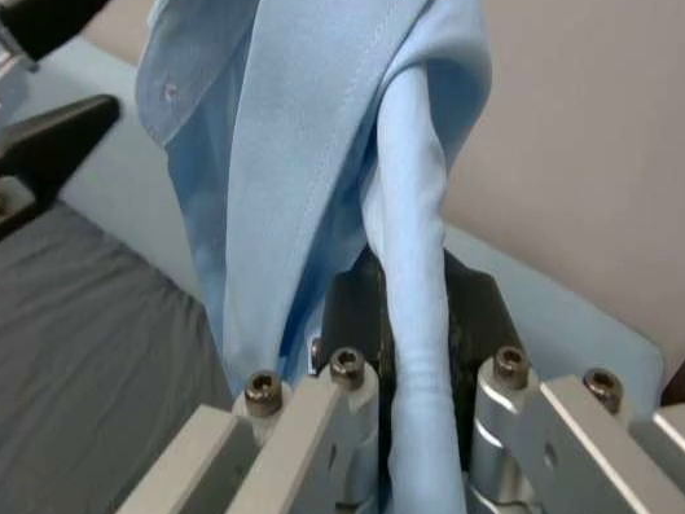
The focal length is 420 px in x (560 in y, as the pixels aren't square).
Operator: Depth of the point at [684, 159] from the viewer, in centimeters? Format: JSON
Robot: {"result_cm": 53.6}
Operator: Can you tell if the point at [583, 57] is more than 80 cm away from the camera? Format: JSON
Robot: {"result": false}
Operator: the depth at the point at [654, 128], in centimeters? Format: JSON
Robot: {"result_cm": 54.2}
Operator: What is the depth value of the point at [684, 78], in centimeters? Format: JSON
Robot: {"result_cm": 50.6}
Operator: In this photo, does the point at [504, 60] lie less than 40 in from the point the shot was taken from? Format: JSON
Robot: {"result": true}
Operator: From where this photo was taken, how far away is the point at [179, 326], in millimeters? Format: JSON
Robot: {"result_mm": 890}
